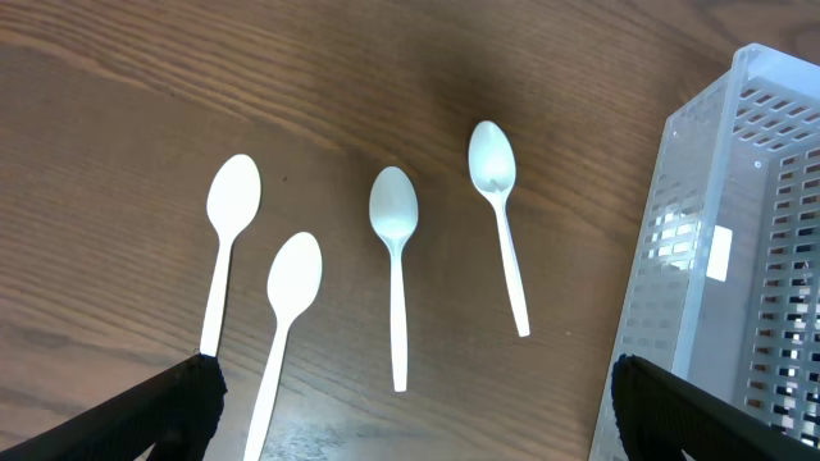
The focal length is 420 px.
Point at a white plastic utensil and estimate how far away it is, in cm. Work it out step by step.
Pixel: (393, 204)
Edge pixels: (390, 166), (406, 386)
Size in the image = √((406 - 390)² + (386 - 166)²) = 221 px
True size ≈ 16.6 cm
Distance = focal length · true size / size in the image = 420 · 16.6 / 221 = 31.5 cm
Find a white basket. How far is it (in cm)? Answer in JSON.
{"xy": [721, 313], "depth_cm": 33.4}
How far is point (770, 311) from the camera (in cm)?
31.9
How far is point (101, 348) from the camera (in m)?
0.287
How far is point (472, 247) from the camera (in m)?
0.326
